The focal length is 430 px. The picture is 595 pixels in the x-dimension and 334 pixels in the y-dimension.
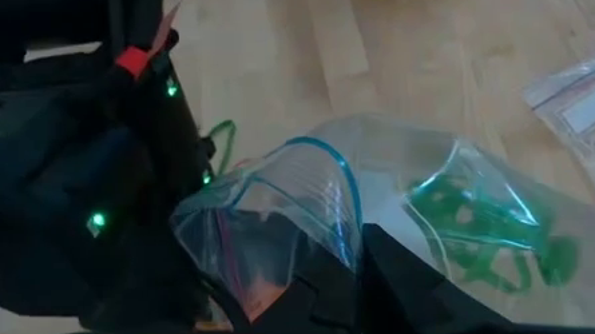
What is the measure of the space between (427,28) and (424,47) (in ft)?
0.074

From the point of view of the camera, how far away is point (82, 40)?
0.190m

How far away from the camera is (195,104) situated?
449 millimetres

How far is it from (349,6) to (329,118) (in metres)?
0.137

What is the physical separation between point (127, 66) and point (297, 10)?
1.092ft

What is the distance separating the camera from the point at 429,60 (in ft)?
1.309

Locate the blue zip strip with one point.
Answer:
[349, 179]

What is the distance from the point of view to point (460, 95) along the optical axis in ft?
1.234

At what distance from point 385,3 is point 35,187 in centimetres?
38.6

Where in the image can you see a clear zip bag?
[416,181]

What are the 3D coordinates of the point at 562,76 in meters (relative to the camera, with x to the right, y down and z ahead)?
(0.221, -0.075, 0.353)

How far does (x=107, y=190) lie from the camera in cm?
16.9

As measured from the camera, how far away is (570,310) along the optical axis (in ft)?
0.938

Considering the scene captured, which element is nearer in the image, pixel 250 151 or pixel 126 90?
pixel 126 90

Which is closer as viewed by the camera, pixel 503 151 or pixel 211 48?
pixel 503 151

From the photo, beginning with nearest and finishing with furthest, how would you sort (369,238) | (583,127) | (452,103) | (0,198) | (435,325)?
1. (435,325)
2. (369,238)
3. (0,198)
4. (583,127)
5. (452,103)

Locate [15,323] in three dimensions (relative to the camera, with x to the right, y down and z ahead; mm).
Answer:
(-256, 143, 395)

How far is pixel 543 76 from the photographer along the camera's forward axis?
362 mm

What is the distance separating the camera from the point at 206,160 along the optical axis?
0.832 feet
